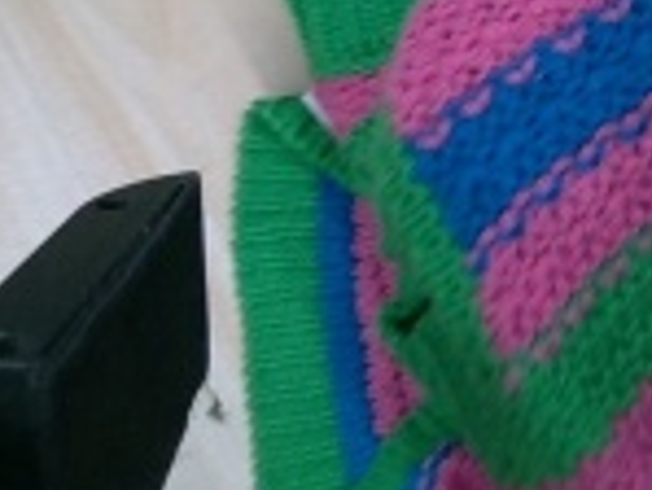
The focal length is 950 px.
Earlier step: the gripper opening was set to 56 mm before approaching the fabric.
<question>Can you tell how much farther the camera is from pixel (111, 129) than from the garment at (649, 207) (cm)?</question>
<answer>about 8.7 cm</answer>
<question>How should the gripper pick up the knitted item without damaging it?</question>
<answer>Pinch a thick fold gently and lift slowly so the yarn doesn't snag or stretch.</answer>
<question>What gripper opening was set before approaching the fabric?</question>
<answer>The gripper opening was set to 56 mm.</answer>
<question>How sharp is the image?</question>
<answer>Soft and somewhat blurry.</answer>
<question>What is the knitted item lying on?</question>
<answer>It is lying on a pale, whitish surface.</answer>
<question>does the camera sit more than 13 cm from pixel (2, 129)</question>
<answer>yes</answer>
